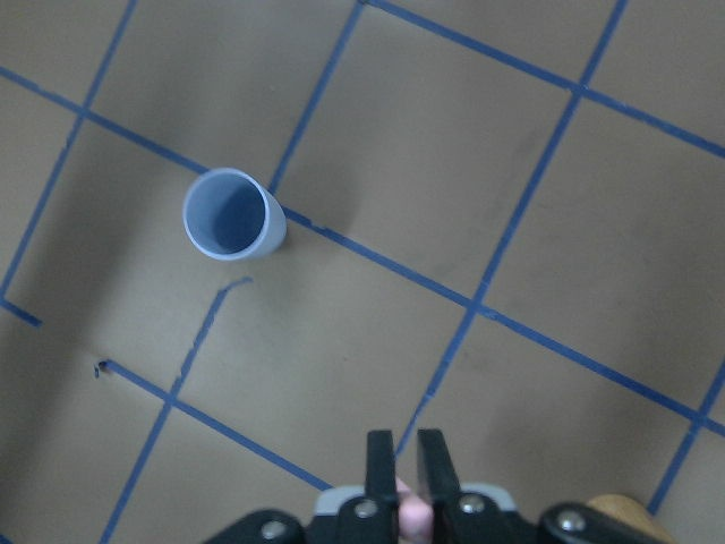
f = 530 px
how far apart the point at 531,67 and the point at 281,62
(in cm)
~26.0 cm
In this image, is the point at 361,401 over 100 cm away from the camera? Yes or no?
No
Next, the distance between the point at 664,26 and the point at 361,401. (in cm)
~47.8 cm
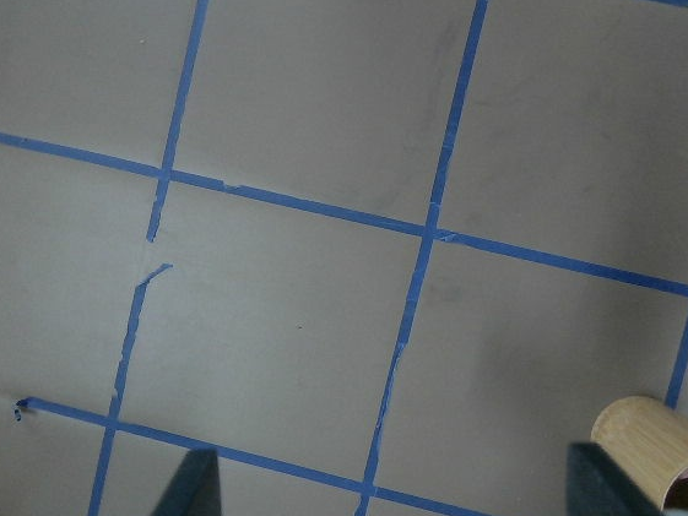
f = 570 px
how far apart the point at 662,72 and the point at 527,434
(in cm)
~33.2 cm
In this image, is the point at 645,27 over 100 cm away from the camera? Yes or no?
No
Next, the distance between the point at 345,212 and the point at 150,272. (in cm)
~18.7 cm
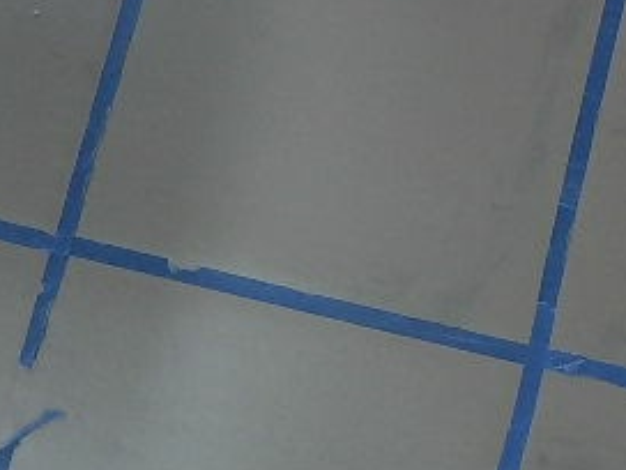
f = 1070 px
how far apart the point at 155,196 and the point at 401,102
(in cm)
~13.3 cm
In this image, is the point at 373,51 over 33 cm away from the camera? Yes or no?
Yes
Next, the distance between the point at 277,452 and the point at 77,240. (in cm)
~14.6 cm
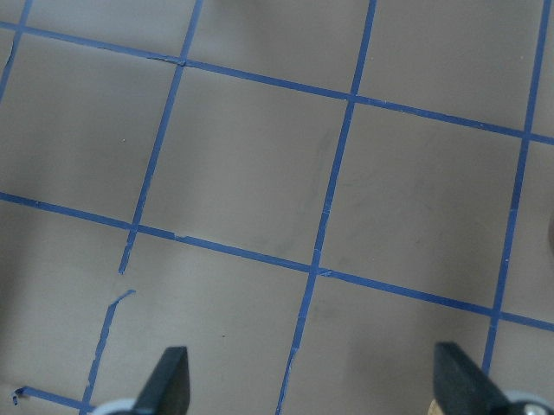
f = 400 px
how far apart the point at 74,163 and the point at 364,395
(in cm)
~48.8 cm
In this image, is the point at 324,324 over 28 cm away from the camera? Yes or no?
Yes
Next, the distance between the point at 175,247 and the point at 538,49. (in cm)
~55.8 cm
